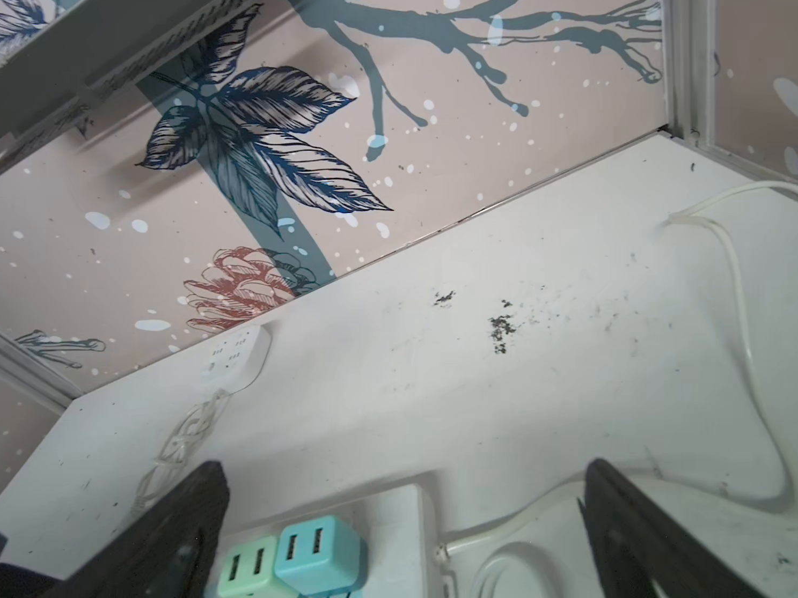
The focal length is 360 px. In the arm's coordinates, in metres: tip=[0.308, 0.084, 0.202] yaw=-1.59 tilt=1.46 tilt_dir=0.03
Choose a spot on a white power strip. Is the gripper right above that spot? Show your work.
White power strip: at (390, 518)
Where the gripper would land: below the image
Offset right in the image ≈ -0.084 m
Offset up in the image ≈ 0.068 m
Image right, in the arm's axes = (cos(yaw), sin(yaw)) = (cos(-1.59), sin(-1.59)) = (-0.019, -1.000)
Image up, in the arm's axes = (-sin(yaw), cos(yaw)) = (1.000, -0.019)
Move = offset right × image right + offset up × image up = -0.084 × (-0.019, -1.000) + 0.068 × (1.000, -0.019) = (0.070, 0.083) m
Goal = tip + move = (0.308, 0.084) + (0.070, 0.083) = (0.378, 0.167) m
Length of the move = √(0.070² + 0.083²) = 0.109 m
Lined up (within 0.02 m)? 0.109 ≥ 0.02, so no
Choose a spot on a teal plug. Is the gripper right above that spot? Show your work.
Teal plug: at (322, 552)
Where the gripper would land: below the image
Offset right in the image ≈ -0.106 m
Offset up in the image ≈ 0.039 m
Image right, in the arm's axes = (cos(yaw), sin(yaw)) = (cos(-1.59), sin(-1.59)) = (-0.019, -1.000)
Image up, in the arm's axes = (-sin(yaw), cos(yaw)) = (1.000, -0.019)
Move = offset right × image right + offset up × image up = -0.106 × (-0.019, -1.000) + 0.039 × (1.000, -0.019) = (0.041, 0.105) m
Goal = tip + move = (0.308, 0.084) + (0.041, 0.105) = (0.349, 0.189) m
Length of the move = √(0.041² + 0.105²) = 0.113 m
Lined up (within 0.02 m)? 0.113 ≥ 0.02, so no
